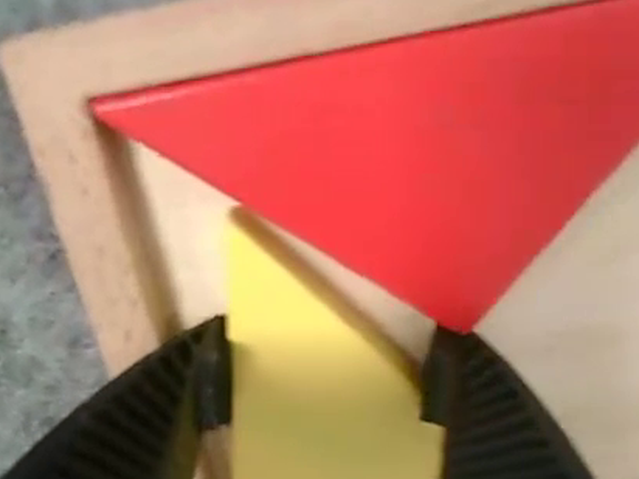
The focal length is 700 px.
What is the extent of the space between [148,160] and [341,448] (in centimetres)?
6.2

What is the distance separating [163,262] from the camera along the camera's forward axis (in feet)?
0.37

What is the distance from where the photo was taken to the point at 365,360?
0.12 meters

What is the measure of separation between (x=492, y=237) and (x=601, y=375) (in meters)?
0.04

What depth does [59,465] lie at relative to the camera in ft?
0.29

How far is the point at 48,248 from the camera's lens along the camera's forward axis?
0.11 metres

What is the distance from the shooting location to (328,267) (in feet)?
0.38

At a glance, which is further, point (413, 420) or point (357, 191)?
point (413, 420)

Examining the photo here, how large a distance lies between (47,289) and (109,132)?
31mm

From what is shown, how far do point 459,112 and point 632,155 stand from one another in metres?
0.03

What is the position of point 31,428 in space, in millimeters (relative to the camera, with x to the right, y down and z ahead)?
(-52, 34, 125)

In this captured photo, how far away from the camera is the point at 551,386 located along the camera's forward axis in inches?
5.11

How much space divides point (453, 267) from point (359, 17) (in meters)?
0.04

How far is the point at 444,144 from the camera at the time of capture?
4.02 inches

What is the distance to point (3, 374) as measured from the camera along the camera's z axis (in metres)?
0.12

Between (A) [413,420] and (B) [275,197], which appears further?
(A) [413,420]

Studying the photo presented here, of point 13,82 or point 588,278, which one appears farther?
point 588,278

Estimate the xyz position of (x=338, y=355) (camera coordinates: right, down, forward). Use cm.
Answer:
(0.3, 2.0, 11.9)

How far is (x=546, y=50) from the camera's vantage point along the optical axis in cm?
9.7

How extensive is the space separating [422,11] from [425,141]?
0.060 ft

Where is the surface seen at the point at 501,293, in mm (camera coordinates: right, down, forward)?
(30, 9, 114)
